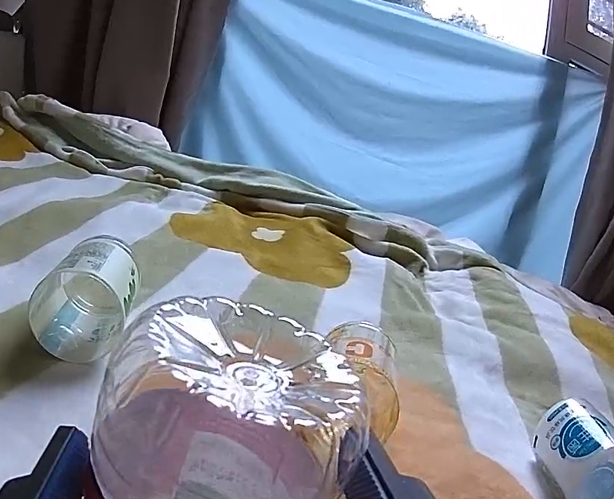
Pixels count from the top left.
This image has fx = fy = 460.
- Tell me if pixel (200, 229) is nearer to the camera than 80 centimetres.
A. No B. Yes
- B
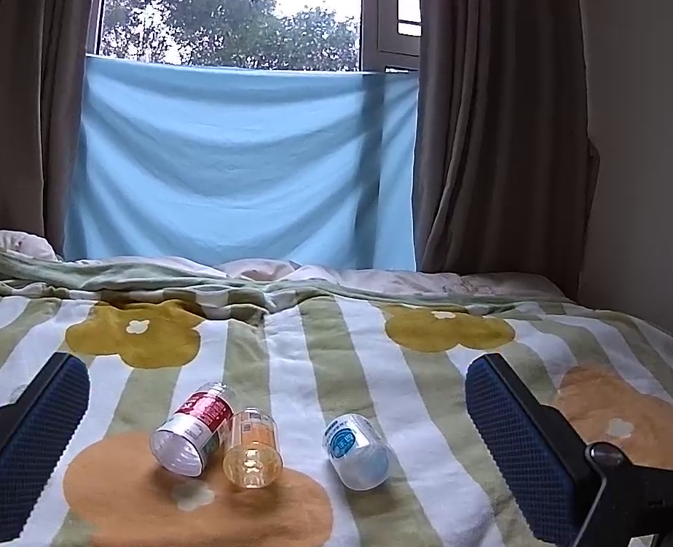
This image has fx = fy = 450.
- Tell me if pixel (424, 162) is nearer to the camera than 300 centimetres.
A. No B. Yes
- B
